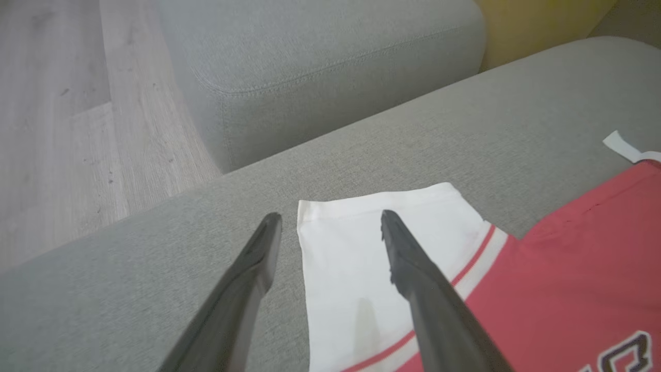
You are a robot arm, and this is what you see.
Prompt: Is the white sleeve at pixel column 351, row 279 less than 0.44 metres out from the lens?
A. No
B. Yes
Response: B.

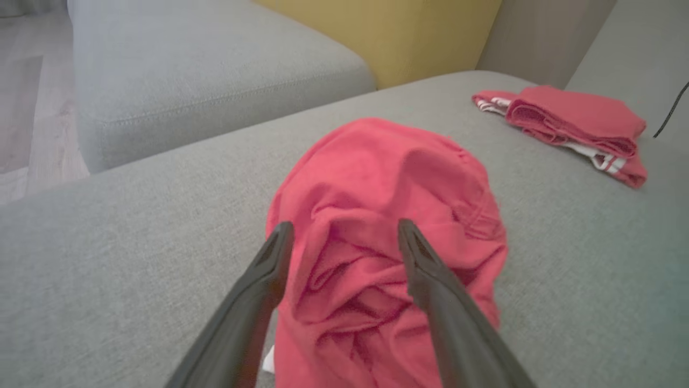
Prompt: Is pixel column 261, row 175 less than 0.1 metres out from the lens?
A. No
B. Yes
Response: A.

